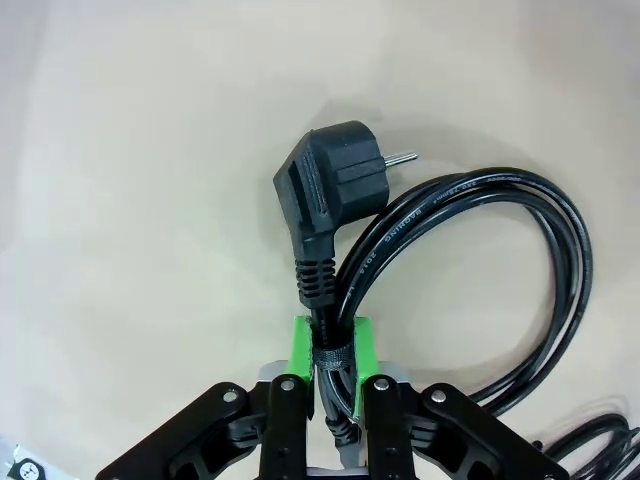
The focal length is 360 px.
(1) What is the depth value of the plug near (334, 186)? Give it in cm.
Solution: Around 11.5 centimeters.
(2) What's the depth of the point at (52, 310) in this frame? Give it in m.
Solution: Around 0.191 meters.
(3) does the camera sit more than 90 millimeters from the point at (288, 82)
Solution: Yes.
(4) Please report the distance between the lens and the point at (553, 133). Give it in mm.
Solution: Around 139 millimeters.
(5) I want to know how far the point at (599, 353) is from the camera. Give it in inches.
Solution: Around 7.5 inches.
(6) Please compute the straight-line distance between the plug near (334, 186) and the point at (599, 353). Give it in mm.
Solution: Around 224 millimeters.
